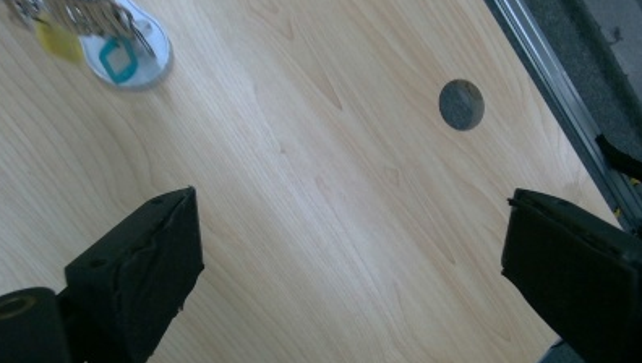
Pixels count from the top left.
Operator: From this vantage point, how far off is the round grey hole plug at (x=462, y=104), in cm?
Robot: Maybe 33.9 cm.
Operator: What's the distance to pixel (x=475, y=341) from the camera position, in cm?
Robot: I'd estimate 33.4 cm.
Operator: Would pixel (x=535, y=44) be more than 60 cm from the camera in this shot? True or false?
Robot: true
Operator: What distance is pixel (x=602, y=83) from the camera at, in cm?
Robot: Close to 116.0 cm.
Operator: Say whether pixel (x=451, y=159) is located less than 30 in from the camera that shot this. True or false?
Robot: true
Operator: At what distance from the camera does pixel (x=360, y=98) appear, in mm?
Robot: I'd estimate 310 mm.
